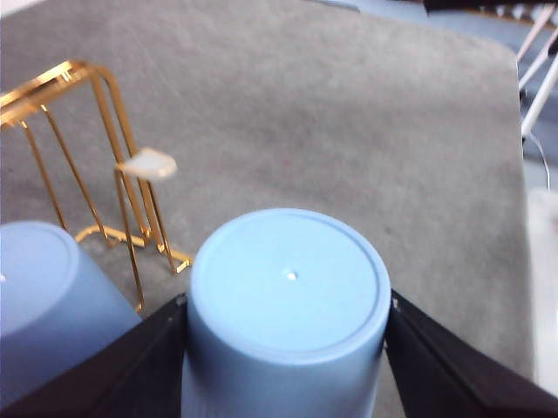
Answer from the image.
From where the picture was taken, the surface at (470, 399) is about seven centimetres away.
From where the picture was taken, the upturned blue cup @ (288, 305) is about ten centimetres away.
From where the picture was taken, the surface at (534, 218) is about forty centimetres away.
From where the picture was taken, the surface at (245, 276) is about eleven centimetres away.
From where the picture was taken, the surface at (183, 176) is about forty centimetres away.
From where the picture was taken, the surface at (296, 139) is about forty-six centimetres away.
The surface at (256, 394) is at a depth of ten centimetres.
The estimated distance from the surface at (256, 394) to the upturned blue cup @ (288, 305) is two centimetres.
